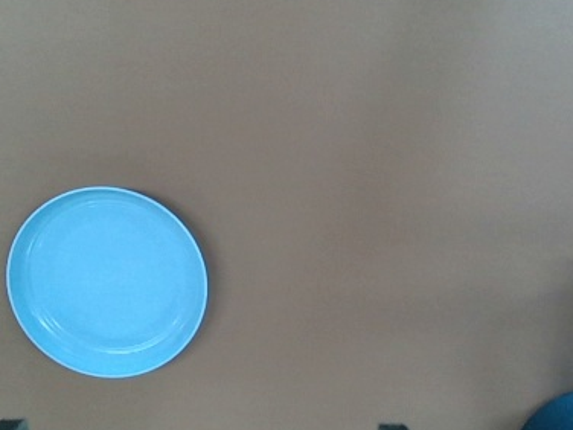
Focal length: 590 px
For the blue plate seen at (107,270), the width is 197 mm.
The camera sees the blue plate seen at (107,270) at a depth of 598 mm.
